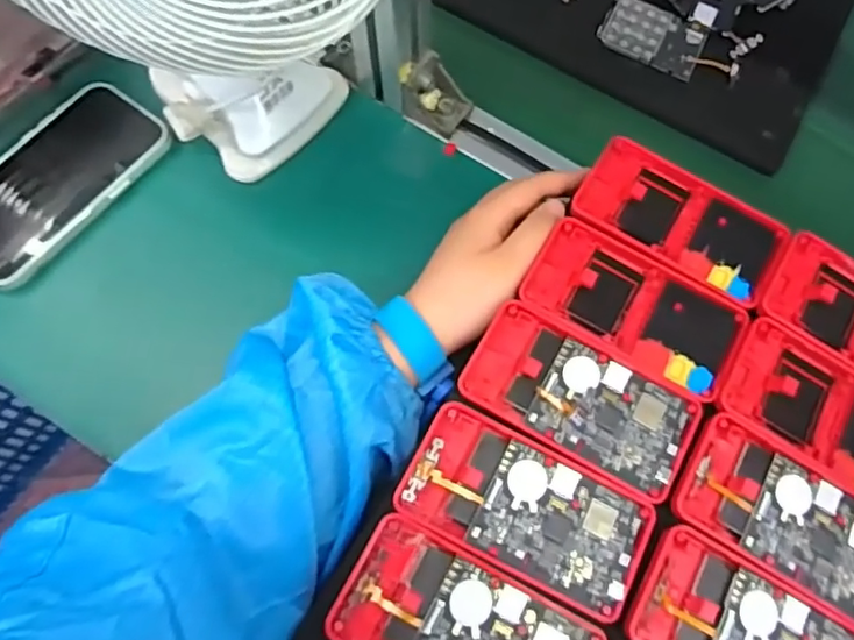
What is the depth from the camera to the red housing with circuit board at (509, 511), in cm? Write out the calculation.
Edges: (415, 450), (636, 572)
Physical size across the view ≈ 12.6 cm
Apparent size = √((636 - 415)² + (572 - 450)²) = 252 px
Focal length ≈ 680 px
Depth = focal length · physical size / apparent size = 680 · 12.6 / 252 = 34.0 cm
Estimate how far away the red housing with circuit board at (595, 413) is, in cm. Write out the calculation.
Edges: (477, 345), (685, 456)
Physical size across the view ≈ 12.6 cm
Apparent size = √((685 - 477)² + (456 - 345)²) = 236 px
Depth = focal length · physical size / apparent size = 680 · 12.6 / 236 = 36.3 cm
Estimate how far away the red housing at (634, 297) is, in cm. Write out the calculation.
Edges: (536, 257), (729, 367)
Physical size across the view ≈ 12.7 cm
Apparent size = √((729 - 536)² + (367 - 257)²) = 222 px
Depth = focal length · physical size / apparent size = 680 · 12.7 / 222 = 38.9 cm
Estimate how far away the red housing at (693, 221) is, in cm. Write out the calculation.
Edges: (589, 171), (769, 267)
Physical size across the view ≈ 12.2 cm
Apparent size = √((769 - 589)² + (267 - 171)²) = 204 px
Depth = focal length · physical size / apparent size = 680 · 12.2 / 204 = 40.7 cm
